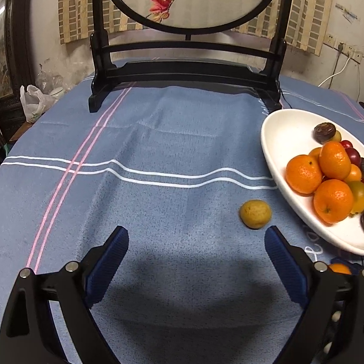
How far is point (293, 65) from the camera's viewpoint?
2.493ft

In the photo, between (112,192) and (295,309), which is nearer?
(295,309)

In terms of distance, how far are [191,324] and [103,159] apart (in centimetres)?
19.5

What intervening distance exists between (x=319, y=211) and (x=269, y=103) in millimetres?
241

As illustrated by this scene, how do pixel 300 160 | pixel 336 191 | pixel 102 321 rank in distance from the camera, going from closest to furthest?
pixel 102 321, pixel 336 191, pixel 300 160

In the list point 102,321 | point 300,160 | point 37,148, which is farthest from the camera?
point 37,148

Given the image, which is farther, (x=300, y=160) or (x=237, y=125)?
(x=237, y=125)

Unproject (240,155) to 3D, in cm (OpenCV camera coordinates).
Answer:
(7.0, -3.2, 21.4)

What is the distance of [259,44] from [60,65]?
1.243 m

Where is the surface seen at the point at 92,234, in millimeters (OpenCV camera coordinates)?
(-81, 47, 150)

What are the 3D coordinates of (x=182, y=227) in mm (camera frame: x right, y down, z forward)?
(0, 40, 161)

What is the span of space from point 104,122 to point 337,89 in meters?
1.284

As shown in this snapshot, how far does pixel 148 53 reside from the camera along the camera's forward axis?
836 mm

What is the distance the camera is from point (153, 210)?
171 mm

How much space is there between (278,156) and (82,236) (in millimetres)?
236

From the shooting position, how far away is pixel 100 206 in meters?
0.169

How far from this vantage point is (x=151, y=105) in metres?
0.293

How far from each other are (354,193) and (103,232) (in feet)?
0.871

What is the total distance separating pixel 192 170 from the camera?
0.674 feet

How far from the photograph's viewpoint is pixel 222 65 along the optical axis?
0.960ft

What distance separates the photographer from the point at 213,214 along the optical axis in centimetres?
16.7

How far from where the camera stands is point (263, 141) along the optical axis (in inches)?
7.20

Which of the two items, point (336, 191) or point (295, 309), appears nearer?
point (295, 309)
